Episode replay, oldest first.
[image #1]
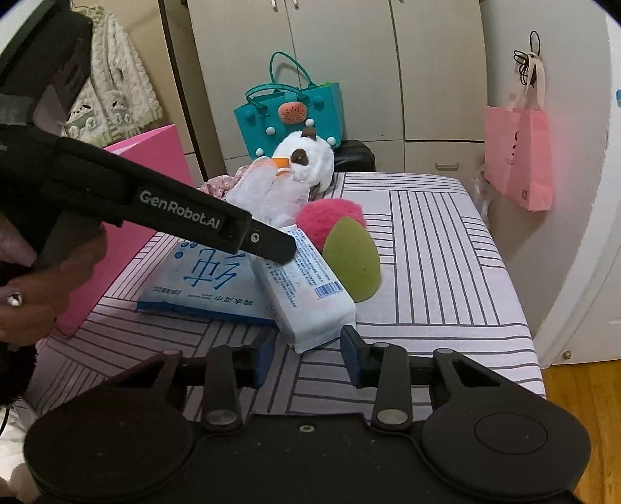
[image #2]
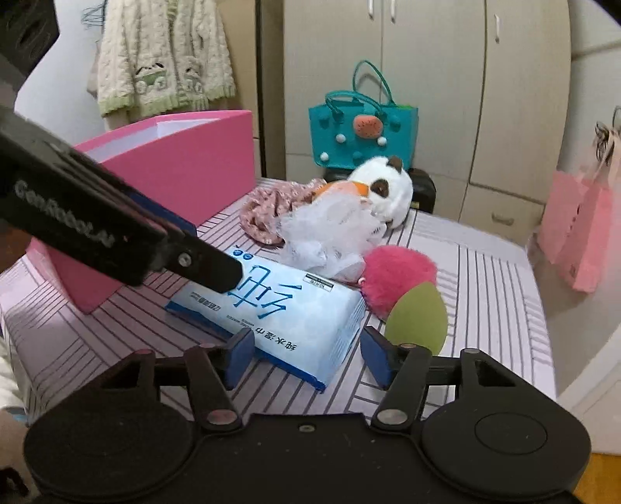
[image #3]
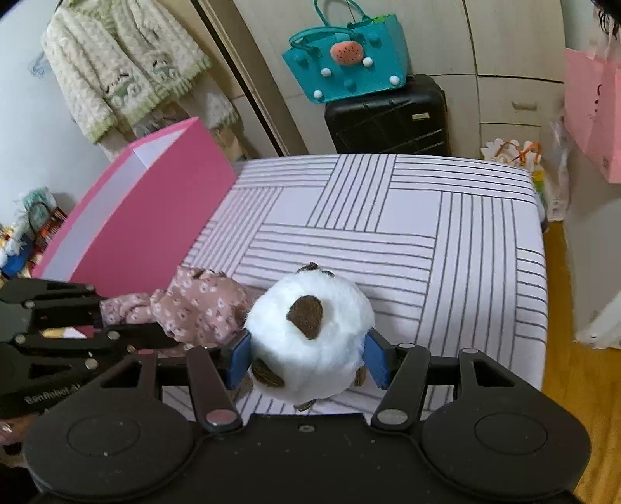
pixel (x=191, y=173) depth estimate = 32.1 cm
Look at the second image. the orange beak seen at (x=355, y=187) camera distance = 22.6 cm
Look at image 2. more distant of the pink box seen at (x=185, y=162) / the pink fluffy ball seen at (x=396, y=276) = the pink box
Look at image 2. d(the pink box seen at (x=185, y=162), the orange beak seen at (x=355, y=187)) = 16.8 cm
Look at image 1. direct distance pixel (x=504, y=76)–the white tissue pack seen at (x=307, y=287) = 105.4 cm
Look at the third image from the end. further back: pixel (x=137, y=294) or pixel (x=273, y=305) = pixel (x=137, y=294)
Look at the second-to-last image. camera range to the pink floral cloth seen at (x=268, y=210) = 25.6 cm
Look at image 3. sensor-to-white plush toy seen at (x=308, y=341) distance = 12.0 cm
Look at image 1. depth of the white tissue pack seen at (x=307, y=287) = 16.9 cm
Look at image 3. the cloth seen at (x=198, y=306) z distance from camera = 16.5 cm
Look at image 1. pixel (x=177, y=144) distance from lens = 34.7 cm
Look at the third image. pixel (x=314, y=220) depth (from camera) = 28.7 cm
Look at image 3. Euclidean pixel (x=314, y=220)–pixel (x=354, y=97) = 62.6 cm
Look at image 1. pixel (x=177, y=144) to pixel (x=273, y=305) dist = 30.9 cm
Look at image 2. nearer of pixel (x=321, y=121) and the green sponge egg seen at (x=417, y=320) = the green sponge egg seen at (x=417, y=320)
